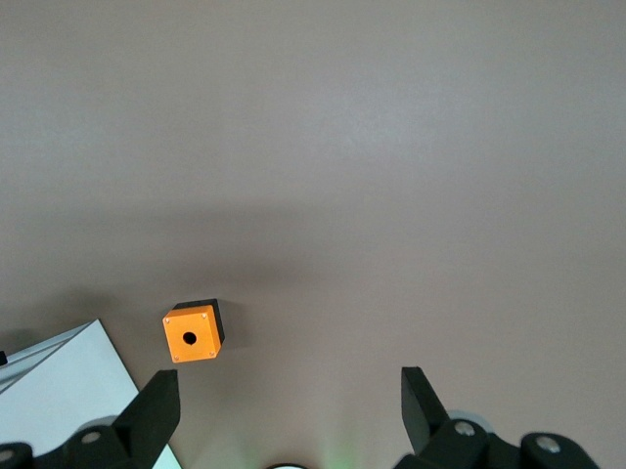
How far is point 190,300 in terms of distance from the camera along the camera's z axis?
0.65m

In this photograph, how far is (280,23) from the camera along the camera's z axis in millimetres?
557

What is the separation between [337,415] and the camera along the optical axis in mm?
695

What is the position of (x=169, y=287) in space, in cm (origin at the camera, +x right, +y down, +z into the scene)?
(-24.9, 8.8, 64.5)

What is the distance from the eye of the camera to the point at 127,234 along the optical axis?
2.054ft

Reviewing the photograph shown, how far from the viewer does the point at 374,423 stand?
69.8cm

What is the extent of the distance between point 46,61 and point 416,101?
22.31 inches

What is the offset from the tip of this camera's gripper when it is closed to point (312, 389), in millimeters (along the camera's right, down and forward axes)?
(5, 218, 520)

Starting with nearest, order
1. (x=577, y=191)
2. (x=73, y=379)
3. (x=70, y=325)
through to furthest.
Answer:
(x=73, y=379) → (x=577, y=191) → (x=70, y=325)

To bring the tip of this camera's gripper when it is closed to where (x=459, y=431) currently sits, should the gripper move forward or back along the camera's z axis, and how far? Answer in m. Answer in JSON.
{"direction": "back", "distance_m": 0.061}

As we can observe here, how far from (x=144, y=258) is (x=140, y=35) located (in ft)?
1.14

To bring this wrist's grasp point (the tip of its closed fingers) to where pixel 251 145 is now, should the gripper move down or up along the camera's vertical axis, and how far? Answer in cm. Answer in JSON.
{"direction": "up", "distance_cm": 20.3}

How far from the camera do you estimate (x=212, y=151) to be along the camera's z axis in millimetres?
597

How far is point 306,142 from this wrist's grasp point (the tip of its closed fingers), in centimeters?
47.6

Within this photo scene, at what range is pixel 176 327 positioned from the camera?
0.59 meters

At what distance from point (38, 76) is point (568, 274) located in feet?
2.98

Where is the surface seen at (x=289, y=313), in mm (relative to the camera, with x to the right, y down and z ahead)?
(-46, 133, 653)

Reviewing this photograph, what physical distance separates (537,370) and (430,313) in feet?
0.74

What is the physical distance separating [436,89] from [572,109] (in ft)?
0.70

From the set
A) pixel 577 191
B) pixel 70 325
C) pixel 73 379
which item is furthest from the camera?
pixel 70 325

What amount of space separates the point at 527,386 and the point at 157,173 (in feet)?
2.43

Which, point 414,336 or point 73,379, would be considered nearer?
point 73,379

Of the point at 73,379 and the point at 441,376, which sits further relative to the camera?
the point at 441,376

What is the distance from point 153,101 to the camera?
582mm

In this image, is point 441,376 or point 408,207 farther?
point 441,376

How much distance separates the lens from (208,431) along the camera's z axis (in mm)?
705

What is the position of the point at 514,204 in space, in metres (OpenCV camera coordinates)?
(0.321, -0.051, 0.609)
